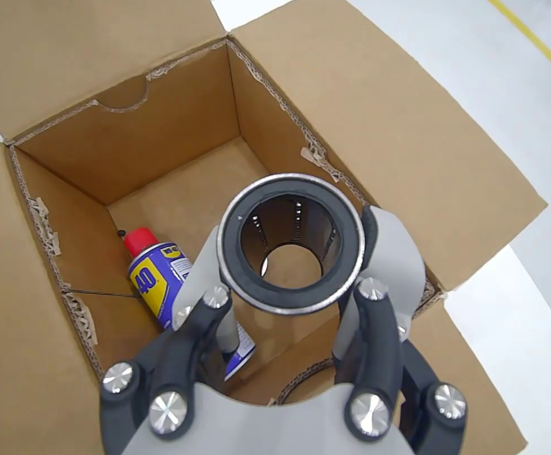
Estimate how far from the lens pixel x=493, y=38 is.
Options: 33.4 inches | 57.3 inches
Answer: 57.3 inches
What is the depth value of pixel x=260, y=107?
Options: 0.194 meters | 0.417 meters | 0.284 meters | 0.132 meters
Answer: 0.284 meters
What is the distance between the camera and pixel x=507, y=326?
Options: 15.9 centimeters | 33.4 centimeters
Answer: 33.4 centimeters
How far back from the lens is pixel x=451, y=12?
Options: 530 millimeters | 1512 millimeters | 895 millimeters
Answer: 1512 millimeters
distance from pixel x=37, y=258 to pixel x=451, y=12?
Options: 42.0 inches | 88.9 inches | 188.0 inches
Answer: 88.9 inches
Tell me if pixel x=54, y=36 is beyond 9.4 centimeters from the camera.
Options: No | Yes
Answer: Yes
